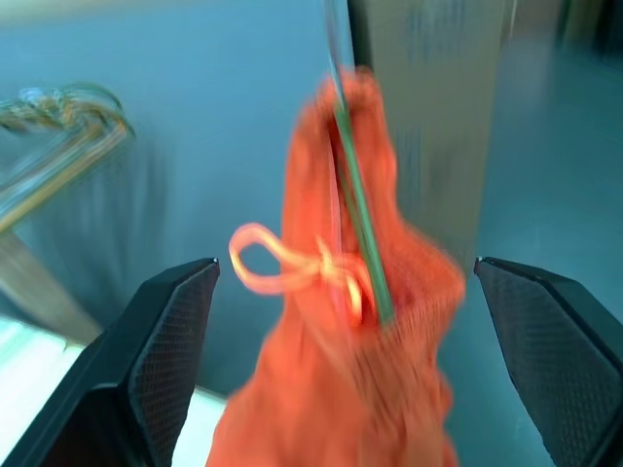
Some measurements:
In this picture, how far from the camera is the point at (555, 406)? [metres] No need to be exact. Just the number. 0.07
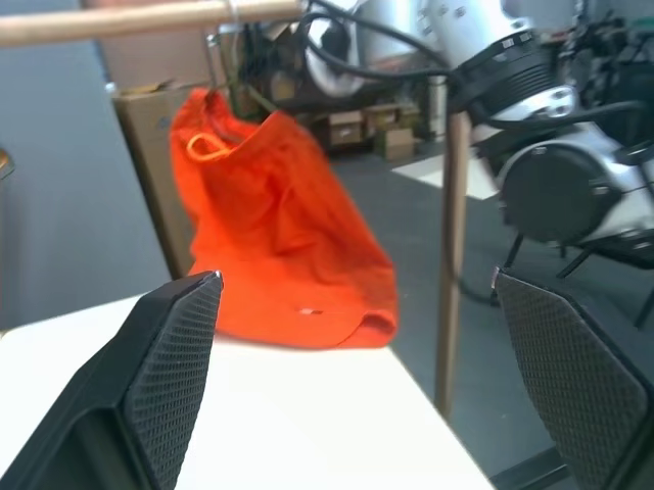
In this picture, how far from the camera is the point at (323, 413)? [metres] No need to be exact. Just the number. 0.31
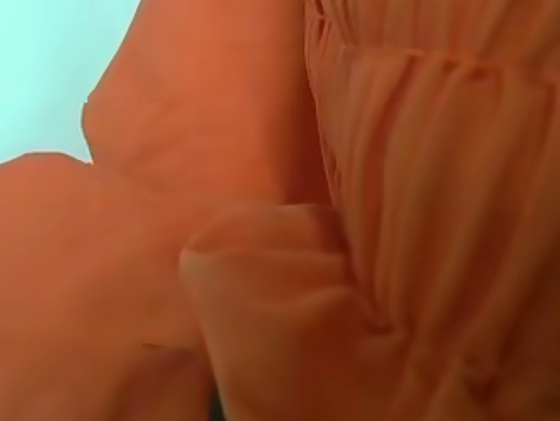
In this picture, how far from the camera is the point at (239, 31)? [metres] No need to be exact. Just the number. 0.13
